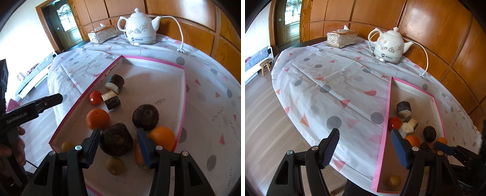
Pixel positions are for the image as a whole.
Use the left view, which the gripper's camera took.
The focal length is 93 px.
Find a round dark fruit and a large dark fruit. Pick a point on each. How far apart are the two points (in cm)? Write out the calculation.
Round dark fruit: pixel (146, 117), depth ≈ 13.3 cm
Large dark fruit: pixel (116, 140), depth ≈ 10.7 cm
Difference across the image ≈ 5.0 cm
Depth difference = 13.3 − 10.7 = 2.6 cm
Total distance = √(difference across the image² + depth difference²) = √(5.0² + 2.6²) = 5.6 cm
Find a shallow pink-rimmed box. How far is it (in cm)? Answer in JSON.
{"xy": [150, 59], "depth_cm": 21.7}
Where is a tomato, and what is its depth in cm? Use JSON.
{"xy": [95, 98], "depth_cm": 17.9}
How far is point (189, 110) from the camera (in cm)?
14.5
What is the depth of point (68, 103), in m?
0.221
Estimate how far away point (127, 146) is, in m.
0.109
